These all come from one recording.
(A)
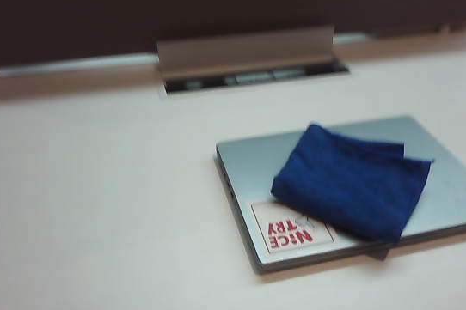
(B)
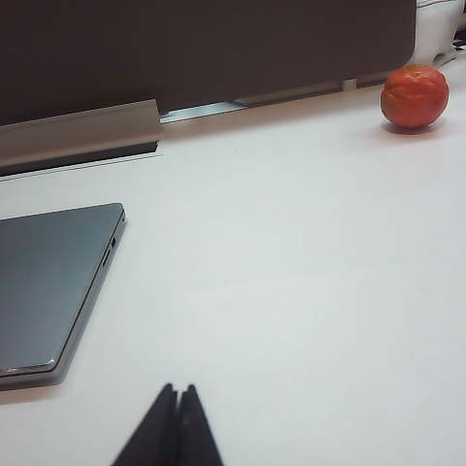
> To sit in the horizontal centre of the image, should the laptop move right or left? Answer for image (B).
Right
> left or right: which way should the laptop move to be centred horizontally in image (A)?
Left
